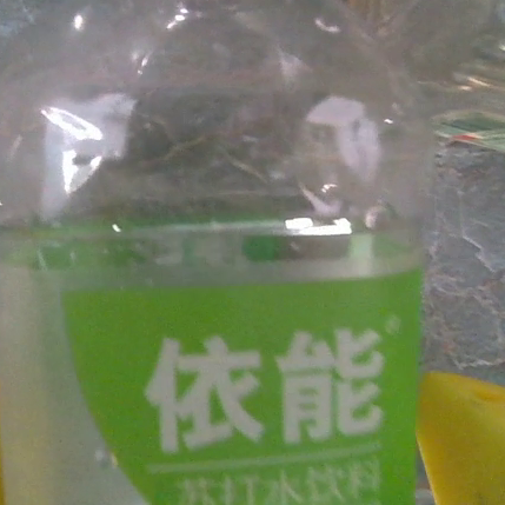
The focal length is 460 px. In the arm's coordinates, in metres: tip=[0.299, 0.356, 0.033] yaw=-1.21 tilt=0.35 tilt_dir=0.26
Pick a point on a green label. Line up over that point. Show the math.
Green label: pixel (227, 330)
Where the gripper would land: (231, 361)
Error right in the image: about -0.002 m
Error up in the image: about 0.029 m
Image right, in the arm's axes = (cos(yaw), sin(yaw)) = (cos(-1.21), sin(-1.21)) = (0.353, -0.936)
Image up, in the arm's axes = (-sin(yaw), cos(yaw)) = (0.936, 0.353)
Move = error right * image right + error up * image up = -0.002 * (0.353, -0.936) + 0.029 * (0.936, 0.353) = (0.026, 0.012) m
Target = tip + move = (0.299, 0.356) + (0.026, 0.012) = (0.325, 0.368) m
Length of the move = sqrt(0.026^2 + 0.012^2) = 0.029 m
Already lined up (within 0.02 m)? 0.029 >= 0.02, so no
